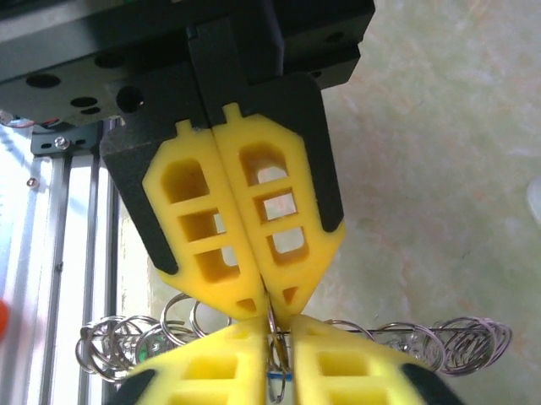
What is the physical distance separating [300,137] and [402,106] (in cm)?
37.0

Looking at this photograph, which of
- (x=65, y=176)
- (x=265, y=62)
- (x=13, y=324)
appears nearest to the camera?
(x=265, y=62)

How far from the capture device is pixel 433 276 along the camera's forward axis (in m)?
0.316

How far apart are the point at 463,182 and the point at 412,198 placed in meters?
0.065

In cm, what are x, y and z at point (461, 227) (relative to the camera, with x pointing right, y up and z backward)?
(19.6, -2.5, -33.8)

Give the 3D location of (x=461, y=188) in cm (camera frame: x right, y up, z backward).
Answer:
(20.5, 1.6, -35.6)

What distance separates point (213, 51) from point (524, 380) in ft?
1.194

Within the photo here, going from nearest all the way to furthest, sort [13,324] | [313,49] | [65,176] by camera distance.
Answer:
1. [313,49]
2. [13,324]
3. [65,176]

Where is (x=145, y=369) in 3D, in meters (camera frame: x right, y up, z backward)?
(-0.025, -0.033, -0.064)

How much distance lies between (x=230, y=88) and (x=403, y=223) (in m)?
0.304

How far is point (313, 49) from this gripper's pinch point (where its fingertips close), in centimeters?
8.6

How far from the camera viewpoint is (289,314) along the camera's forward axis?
0.094m

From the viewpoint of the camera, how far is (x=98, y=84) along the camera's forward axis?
0.081 metres

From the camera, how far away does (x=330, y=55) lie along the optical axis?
11.0 cm

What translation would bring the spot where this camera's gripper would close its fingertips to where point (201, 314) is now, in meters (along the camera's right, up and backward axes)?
(-0.065, -0.063, -0.200)

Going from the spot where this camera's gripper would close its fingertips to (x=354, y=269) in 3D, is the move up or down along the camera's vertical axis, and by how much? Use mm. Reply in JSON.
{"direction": "down", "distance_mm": 27}

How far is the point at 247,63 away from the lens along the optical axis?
72mm

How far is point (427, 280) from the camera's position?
1.030 ft

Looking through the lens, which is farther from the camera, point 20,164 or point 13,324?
point 20,164

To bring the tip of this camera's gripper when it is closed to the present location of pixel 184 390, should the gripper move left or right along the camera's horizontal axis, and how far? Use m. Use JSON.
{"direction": "left", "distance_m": 0.018}

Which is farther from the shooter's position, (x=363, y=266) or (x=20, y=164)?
(x=20, y=164)

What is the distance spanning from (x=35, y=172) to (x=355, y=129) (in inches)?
13.86

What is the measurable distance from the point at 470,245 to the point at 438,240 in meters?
0.033

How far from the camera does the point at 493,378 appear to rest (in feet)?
0.924

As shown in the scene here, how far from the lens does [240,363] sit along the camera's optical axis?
0.218 ft

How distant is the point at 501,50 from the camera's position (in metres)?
0.448

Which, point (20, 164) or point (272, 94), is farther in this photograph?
point (20, 164)
